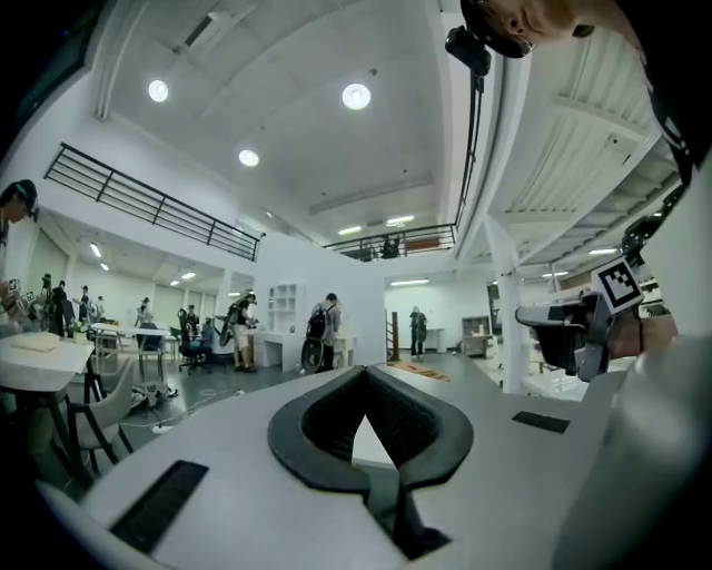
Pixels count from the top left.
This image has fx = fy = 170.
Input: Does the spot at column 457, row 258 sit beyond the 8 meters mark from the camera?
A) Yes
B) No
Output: B)
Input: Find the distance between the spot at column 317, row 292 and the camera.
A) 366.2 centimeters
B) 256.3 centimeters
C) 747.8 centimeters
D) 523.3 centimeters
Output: A)
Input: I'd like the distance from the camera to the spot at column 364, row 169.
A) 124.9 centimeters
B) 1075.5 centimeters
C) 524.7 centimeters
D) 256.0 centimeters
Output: C)
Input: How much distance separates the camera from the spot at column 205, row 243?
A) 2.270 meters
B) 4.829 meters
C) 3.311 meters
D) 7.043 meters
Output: C)
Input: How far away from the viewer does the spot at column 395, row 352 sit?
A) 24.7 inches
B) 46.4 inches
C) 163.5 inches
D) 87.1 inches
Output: C)
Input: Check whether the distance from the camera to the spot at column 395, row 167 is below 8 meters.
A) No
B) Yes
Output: B)
